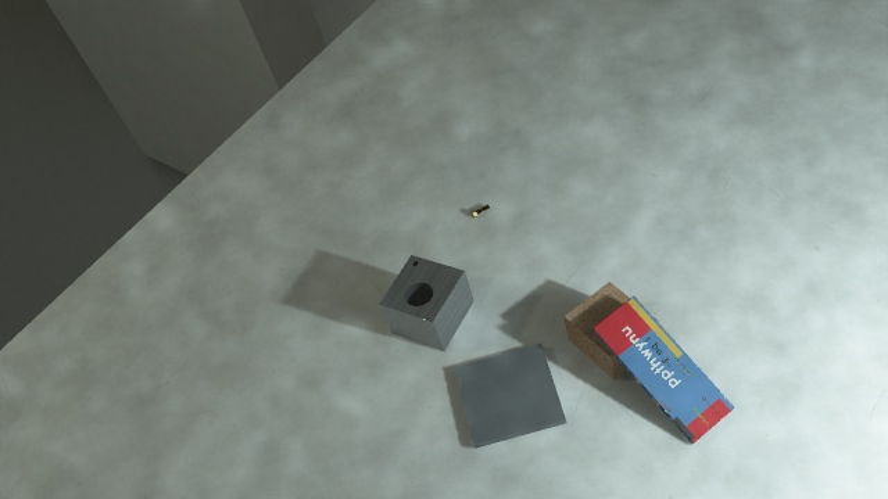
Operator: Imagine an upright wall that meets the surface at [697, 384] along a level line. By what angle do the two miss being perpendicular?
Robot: 23 deg.
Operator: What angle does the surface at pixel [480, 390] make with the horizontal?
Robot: 0 deg.
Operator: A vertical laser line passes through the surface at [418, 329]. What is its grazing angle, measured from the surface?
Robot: 0 deg.
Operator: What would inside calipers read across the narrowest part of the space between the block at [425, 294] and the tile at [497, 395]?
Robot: 27 mm.
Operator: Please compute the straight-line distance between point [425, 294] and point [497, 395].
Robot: 128 mm.
